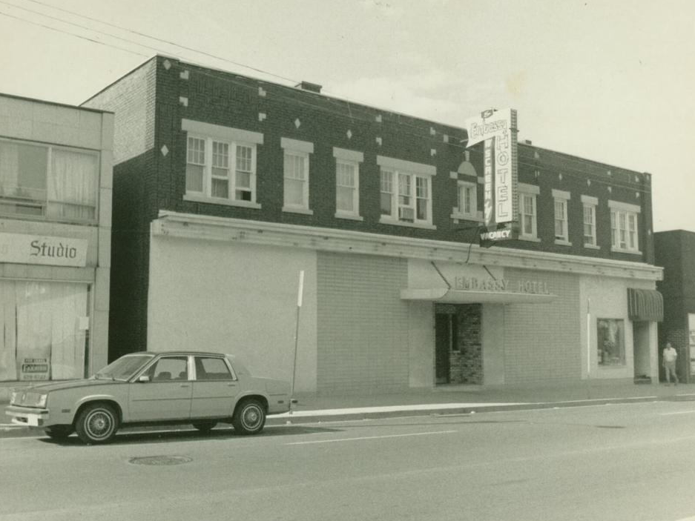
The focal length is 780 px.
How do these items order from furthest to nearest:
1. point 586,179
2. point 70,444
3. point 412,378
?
point 586,179 → point 412,378 → point 70,444

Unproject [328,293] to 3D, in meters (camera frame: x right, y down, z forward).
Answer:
(-0.58, 1.01, 23.36)

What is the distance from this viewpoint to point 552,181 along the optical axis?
3104cm

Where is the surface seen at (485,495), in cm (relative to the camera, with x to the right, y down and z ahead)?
(151, 258, 848)

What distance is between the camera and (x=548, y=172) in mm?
30900

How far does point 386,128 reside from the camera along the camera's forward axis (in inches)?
1007

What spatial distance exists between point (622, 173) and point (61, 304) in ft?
82.3

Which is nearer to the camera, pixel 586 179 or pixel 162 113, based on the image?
pixel 162 113

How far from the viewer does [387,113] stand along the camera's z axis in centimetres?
2562

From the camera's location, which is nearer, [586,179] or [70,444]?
[70,444]

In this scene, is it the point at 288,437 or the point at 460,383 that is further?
the point at 460,383

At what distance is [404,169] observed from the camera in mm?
25991

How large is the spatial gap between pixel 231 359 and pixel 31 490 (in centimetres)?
616

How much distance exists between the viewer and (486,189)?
88.3ft

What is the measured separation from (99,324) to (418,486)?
12.8 m

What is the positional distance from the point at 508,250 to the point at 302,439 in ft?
54.4

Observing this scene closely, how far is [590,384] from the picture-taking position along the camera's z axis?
31.6m

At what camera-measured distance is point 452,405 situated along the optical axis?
21.2m

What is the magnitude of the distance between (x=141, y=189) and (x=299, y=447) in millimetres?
10865

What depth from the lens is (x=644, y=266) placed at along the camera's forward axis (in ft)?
113

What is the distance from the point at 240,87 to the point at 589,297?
17.5m

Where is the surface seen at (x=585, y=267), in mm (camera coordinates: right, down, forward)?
(9722, 303, 31650)

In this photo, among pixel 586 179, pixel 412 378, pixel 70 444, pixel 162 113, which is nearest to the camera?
pixel 70 444
